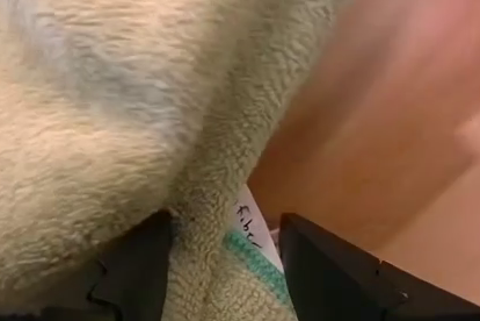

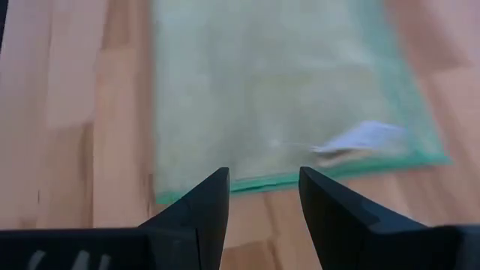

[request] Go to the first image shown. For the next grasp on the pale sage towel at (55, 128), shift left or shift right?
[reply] left
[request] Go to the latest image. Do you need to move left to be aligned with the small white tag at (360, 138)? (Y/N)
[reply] N
